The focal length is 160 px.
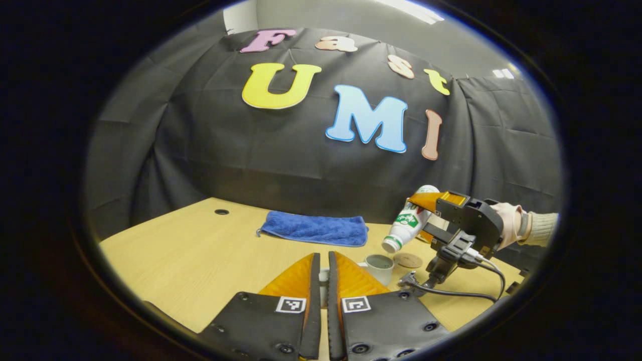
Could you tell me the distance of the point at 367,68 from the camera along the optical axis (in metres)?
0.645

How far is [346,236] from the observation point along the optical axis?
490mm

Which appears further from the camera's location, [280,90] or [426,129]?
[426,129]

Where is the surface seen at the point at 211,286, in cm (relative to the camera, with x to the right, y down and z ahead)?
(-18.8, 19.2, 16.1)

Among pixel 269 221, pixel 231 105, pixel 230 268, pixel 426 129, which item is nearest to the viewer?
pixel 230 268

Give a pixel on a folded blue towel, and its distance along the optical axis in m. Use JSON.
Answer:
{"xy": [313, 229], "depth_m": 0.489}

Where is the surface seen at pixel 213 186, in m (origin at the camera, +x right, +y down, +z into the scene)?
(-0.498, 0.009, 0.602)

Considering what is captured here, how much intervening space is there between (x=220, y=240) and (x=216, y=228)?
71 millimetres

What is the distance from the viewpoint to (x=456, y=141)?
0.710m

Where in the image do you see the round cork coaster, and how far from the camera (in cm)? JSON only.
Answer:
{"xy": [407, 259], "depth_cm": 37.7}

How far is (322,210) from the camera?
2.272 ft

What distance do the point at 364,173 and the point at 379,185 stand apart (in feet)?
0.322

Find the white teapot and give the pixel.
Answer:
[379, 266]

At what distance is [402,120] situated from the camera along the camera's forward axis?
0.678 metres

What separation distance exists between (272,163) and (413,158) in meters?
0.661

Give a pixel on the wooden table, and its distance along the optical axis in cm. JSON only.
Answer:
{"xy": [201, 260], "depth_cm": 21.4}

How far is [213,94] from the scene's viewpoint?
19.20 inches

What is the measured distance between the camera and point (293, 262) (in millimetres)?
324

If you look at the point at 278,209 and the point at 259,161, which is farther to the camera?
the point at 278,209

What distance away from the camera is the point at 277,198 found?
25.95 inches

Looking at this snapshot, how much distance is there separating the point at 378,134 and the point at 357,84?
0.317 m
